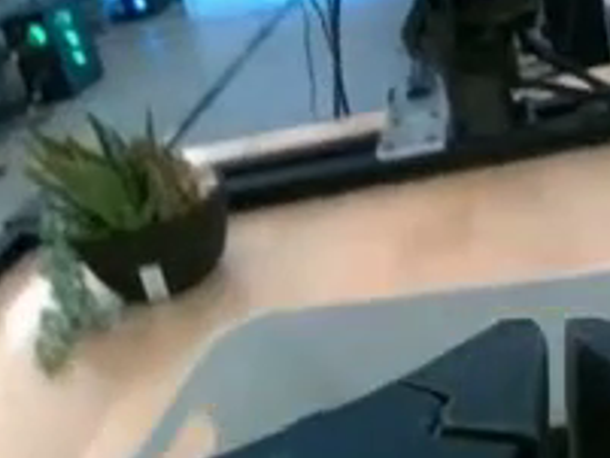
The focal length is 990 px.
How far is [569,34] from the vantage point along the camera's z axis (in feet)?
3.846

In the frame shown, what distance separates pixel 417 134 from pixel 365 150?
0.147ft

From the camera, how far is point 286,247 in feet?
2.158

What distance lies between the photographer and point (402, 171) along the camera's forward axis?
0.699 metres

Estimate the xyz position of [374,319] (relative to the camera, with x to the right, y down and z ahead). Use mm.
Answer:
(29, 35, 382)

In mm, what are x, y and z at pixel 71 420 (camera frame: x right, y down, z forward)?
(-117, 98, 533)

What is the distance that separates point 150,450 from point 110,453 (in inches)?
6.43

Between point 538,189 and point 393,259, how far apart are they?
0.112m

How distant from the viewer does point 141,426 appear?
509 mm

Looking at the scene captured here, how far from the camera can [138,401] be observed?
53.2 centimetres

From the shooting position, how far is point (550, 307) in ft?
1.175

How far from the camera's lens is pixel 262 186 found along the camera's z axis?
28.75 inches

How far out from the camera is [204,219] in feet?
2.039

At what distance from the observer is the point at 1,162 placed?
13.581ft

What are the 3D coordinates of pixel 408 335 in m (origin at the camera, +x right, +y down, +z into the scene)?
(0.041, 0.041, 0.380)

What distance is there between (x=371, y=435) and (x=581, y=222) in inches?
20.66
